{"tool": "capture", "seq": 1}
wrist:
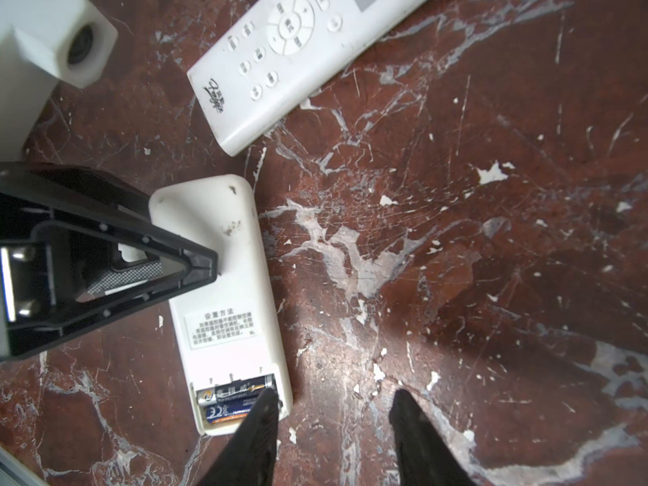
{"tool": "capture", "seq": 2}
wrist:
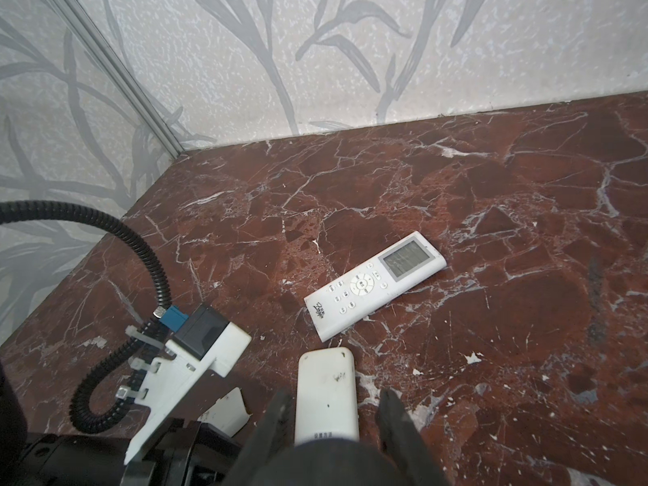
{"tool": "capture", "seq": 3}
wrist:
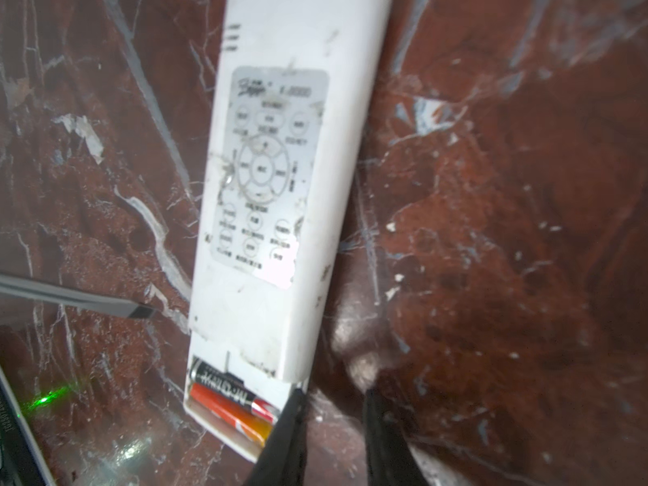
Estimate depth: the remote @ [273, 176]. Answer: approx. 3.3 inches
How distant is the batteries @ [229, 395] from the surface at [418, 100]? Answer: approx. 4.5 inches
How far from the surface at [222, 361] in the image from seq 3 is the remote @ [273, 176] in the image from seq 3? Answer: approx. 2.6 inches
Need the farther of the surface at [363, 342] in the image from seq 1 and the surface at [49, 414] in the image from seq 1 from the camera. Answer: the surface at [49, 414] in the image from seq 1
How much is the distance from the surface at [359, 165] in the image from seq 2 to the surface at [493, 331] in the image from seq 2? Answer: approx. 12.4 inches
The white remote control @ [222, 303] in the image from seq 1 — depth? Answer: approx. 6.0 inches
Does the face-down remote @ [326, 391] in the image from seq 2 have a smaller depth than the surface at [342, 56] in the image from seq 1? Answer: no
